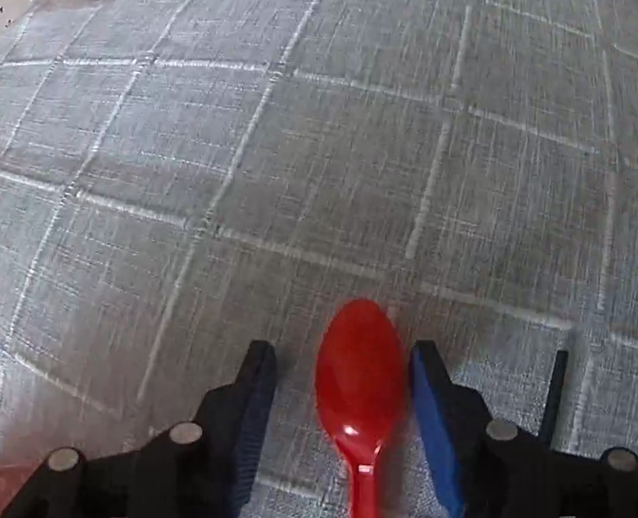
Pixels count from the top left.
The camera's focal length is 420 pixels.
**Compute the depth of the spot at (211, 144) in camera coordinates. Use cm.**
Estimated at 15.1 cm.

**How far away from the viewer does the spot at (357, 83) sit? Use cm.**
Approximately 15.2 cm.

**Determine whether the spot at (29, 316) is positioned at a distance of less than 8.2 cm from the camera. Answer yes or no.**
No.

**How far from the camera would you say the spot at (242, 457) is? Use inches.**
Estimated at 3.1 in.

